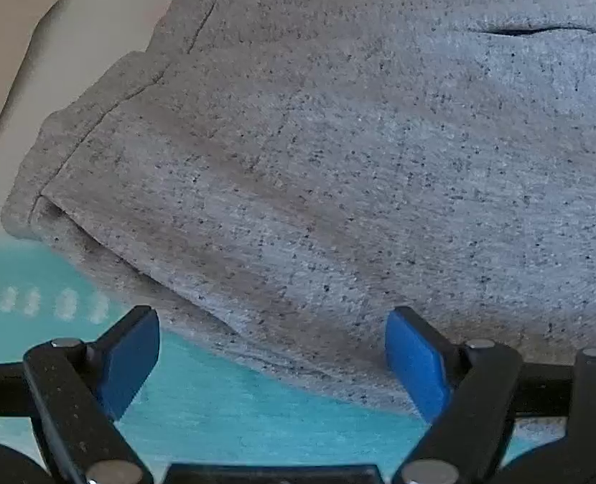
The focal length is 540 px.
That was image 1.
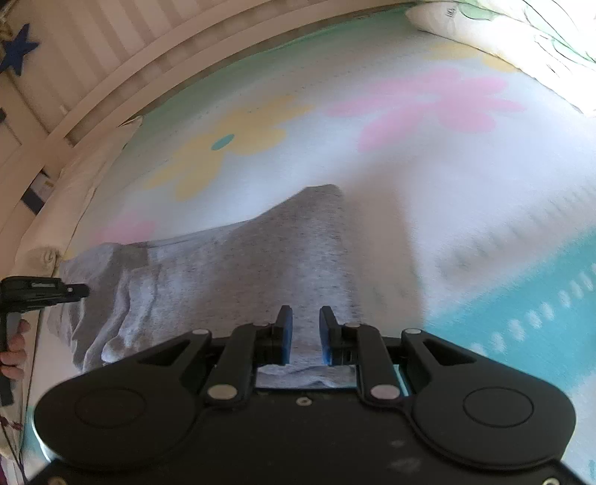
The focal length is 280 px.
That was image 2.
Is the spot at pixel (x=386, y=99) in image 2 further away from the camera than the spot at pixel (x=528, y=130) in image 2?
Yes.

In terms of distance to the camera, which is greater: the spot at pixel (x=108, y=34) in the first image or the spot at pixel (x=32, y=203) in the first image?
spot at pixel (x=108, y=34) in the first image

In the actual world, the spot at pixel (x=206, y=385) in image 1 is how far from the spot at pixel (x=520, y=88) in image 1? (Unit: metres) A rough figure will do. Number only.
0.19

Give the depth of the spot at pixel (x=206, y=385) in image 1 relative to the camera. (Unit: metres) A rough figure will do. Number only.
0.19

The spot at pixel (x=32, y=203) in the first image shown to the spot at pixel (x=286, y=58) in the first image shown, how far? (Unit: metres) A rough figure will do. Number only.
0.15

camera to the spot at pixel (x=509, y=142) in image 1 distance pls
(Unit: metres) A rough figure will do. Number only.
0.20

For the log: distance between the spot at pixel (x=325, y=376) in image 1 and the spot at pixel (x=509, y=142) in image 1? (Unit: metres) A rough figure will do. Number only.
0.12

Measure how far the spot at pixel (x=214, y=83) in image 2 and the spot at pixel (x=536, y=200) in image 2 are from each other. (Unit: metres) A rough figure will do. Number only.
0.97

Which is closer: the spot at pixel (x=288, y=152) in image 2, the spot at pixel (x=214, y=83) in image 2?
spot at pixel (x=288, y=152) in image 2

